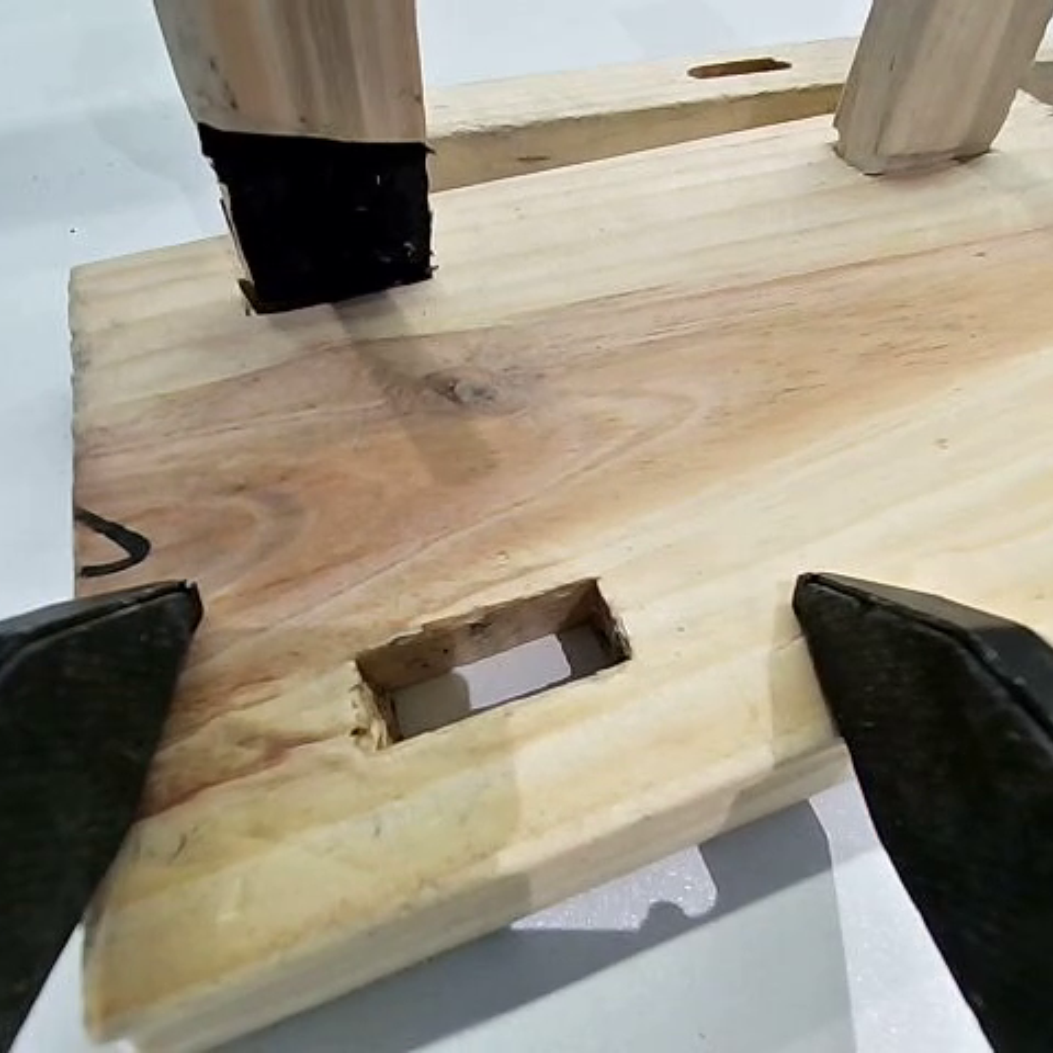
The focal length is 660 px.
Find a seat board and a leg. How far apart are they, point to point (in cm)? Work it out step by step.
Seat board: pixel (630, 439), depth ≈ 11.4 cm
Leg: pixel (303, 88), depth ≈ 11.8 cm
Gap across the image ≈ 8.5 cm
Depth gap = 11.8 - 11.4 = 0.4 cm
Straight-line distance = √(gap across the image² + depth gap²) = √(8.5² + 0.4²) = 8.5 cm
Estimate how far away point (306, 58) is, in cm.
11.4
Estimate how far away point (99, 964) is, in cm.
7.1
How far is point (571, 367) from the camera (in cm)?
12.4
